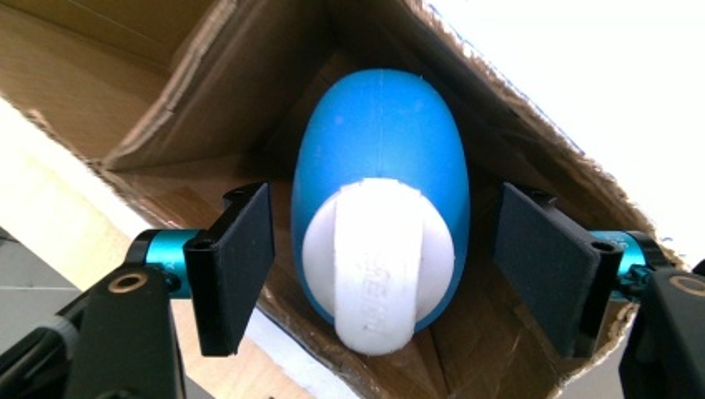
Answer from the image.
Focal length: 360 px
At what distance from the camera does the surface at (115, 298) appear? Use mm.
That's 61 mm.

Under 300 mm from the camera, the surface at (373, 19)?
yes

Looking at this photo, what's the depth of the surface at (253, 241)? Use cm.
Close to 8.8 cm.

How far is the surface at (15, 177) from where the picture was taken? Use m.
It's roughly 0.291 m from the lens.

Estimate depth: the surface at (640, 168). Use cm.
Somewhere near 25.3 cm.

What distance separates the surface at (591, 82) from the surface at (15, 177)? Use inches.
About 17.5 in, straight-line.

